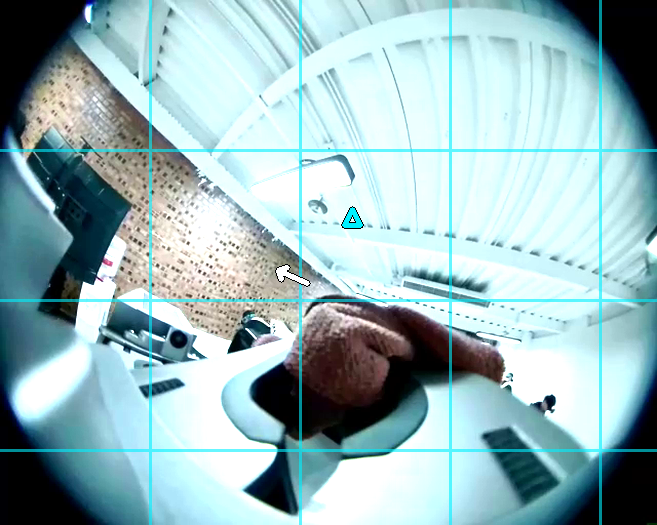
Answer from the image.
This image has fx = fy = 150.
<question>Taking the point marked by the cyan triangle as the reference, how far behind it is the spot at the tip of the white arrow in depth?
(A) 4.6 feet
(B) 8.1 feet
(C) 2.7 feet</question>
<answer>C</answer>
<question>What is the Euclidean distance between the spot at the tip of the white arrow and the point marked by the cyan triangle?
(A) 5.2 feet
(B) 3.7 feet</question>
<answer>A</answer>
